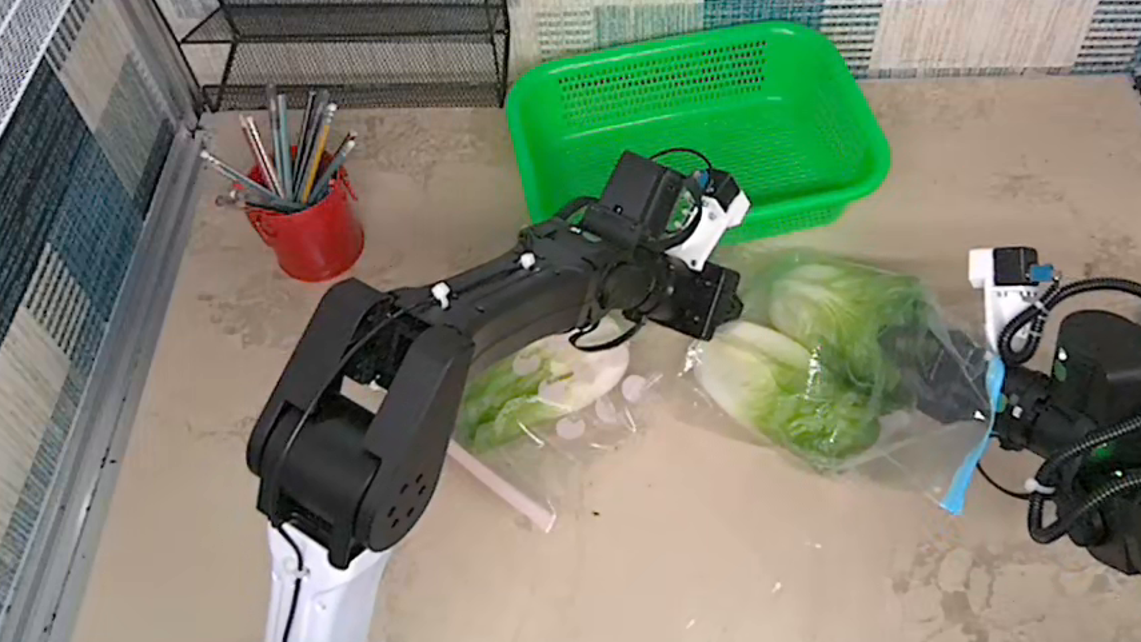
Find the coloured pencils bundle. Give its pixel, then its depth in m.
(310, 167), 1.024 m
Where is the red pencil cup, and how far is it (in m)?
(319, 240), 1.060 m
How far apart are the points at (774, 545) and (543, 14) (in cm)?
63.8
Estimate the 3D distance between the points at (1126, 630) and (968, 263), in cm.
33.4
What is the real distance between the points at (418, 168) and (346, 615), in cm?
63.2
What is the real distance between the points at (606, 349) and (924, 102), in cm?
56.1
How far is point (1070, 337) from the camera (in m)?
0.711
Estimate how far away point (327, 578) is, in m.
0.566
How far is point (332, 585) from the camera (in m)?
0.566
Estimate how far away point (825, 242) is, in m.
1.062
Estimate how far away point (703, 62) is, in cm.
116.2
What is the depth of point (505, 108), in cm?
109.3
